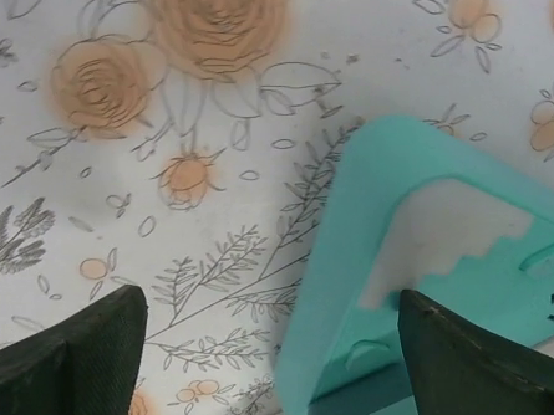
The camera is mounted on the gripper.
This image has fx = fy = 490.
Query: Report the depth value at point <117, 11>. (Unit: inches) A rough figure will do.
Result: That's 5 inches.
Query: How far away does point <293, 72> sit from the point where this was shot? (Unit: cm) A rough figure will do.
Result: That's 15 centimetres.
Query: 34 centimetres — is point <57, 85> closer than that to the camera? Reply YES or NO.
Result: YES
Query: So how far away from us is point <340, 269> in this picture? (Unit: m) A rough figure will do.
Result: About 0.15 metres.
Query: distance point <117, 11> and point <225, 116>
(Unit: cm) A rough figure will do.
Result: Close to 4 centimetres.
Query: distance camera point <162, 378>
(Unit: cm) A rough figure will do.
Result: The camera is 20 centimetres from point <162, 378>.
